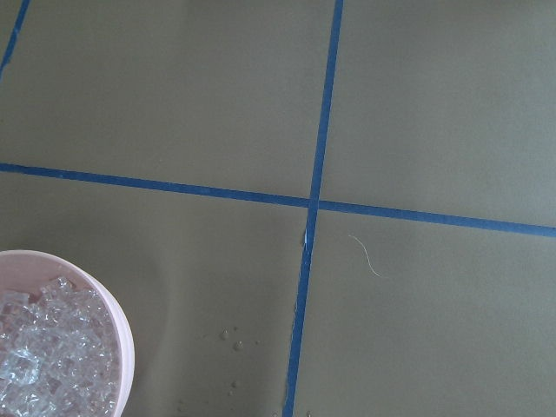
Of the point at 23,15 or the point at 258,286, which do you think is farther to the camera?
the point at 23,15

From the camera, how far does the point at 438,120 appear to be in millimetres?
452

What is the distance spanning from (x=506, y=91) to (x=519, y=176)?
0.333ft

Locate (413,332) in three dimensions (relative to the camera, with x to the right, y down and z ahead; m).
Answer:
(0.135, 0.125, 0.402)

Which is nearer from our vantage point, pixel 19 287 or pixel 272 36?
pixel 19 287

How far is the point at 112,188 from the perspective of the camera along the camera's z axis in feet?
1.488

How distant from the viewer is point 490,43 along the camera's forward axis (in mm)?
470

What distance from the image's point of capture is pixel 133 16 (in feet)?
1.656

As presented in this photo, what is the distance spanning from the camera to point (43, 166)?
46.5 cm

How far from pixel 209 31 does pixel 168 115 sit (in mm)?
120

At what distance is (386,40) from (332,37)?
0.064 m

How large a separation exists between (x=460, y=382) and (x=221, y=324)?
9.54 inches

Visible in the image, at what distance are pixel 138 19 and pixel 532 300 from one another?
552 millimetres

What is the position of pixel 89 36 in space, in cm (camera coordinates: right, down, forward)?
(-23.7, -21.3, 50.1)

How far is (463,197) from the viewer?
0.430m

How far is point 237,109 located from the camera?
468mm

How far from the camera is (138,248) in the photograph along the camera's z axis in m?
0.437

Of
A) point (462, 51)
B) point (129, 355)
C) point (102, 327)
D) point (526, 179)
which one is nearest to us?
point (129, 355)

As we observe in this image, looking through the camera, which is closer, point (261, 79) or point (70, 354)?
point (70, 354)

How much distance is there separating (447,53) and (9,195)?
53.3cm

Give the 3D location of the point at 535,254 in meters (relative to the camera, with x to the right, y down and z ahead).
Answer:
(0.264, 0.048, 0.412)

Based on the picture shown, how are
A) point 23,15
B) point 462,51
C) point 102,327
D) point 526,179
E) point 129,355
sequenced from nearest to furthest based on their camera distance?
point 129,355 → point 102,327 → point 526,179 → point 462,51 → point 23,15

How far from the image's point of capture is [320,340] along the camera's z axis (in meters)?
0.405
